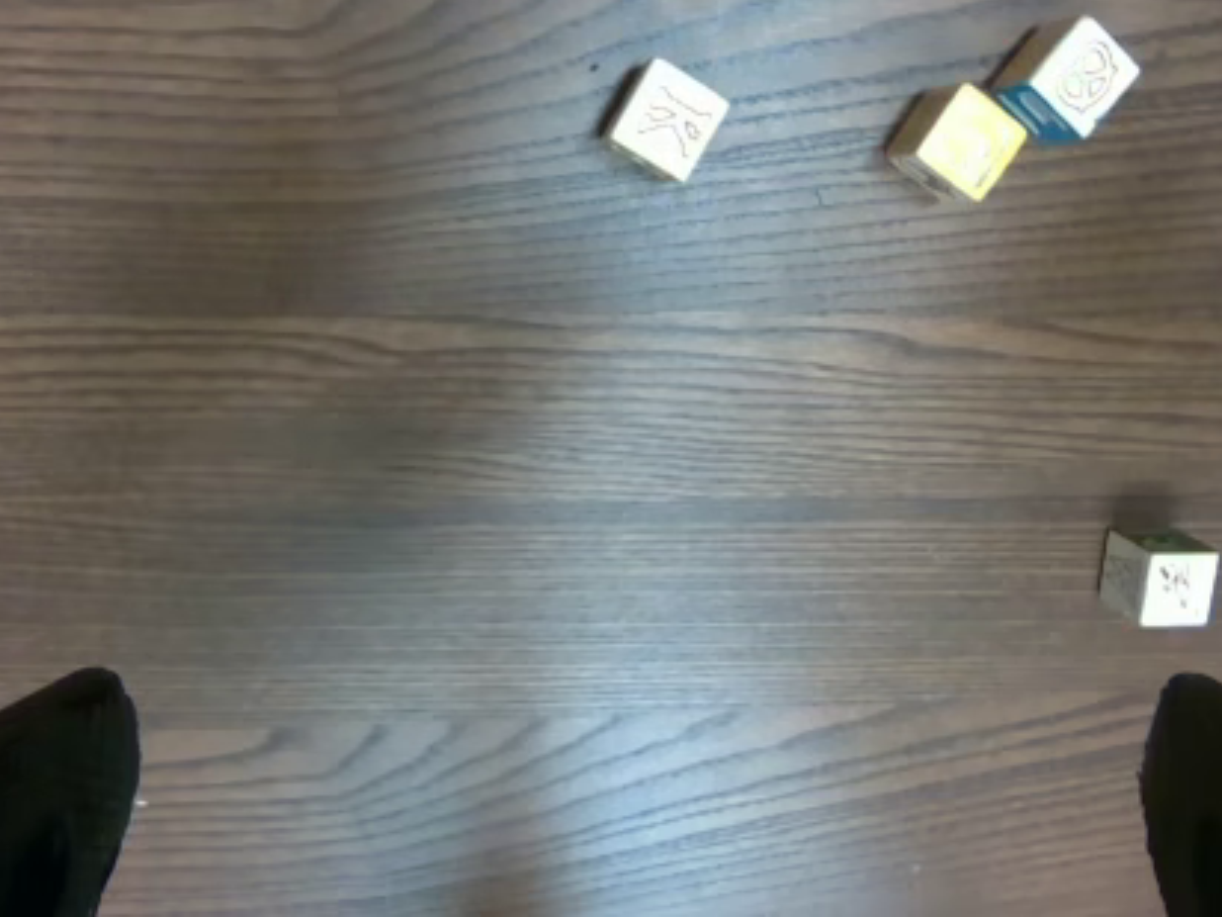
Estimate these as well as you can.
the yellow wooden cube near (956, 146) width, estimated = 4cm
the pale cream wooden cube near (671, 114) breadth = 3cm
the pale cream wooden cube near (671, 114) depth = 31cm
